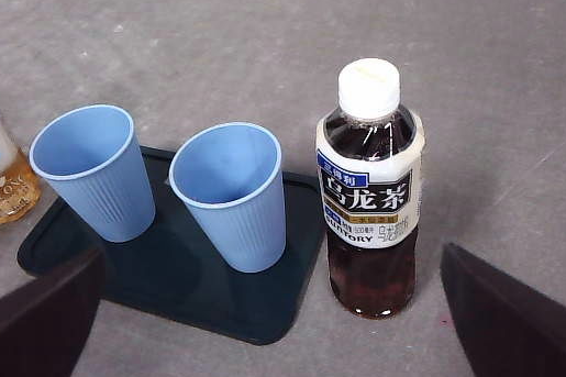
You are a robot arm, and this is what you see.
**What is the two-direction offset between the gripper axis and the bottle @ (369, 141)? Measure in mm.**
Right: 50 millimetres, down: 21 millimetres

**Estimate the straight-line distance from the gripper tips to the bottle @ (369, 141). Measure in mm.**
148 millimetres

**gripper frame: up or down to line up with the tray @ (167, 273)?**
Down

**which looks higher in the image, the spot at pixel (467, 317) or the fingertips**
The fingertips

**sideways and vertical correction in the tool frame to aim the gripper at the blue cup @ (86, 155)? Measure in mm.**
Left: 165 millimetres, down: 98 millimetres

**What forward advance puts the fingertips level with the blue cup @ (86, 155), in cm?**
30 centimetres

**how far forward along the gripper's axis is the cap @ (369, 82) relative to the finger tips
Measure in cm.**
14 centimetres

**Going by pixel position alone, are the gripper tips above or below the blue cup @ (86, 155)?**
Below

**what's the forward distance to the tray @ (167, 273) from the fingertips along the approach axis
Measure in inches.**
10 inches

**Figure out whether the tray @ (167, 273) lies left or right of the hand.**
Left

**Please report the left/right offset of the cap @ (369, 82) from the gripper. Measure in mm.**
Right: 48 millimetres

